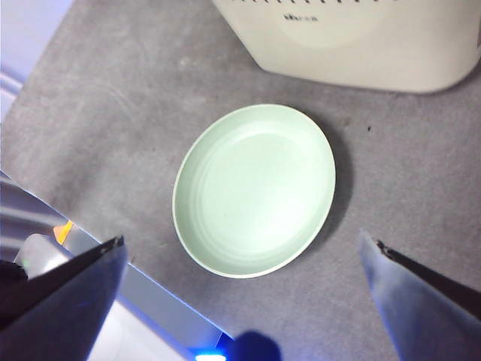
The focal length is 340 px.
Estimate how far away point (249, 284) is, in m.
0.361
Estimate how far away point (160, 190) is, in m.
0.465
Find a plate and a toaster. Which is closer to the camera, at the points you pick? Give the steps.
Plate: pixel (255, 190), depth ≈ 38.7 cm
Toaster: pixel (353, 38), depth ≈ 28.4 cm
Depths: 28.4 < 38.7
Closer to the camera: toaster
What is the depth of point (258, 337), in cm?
33.8
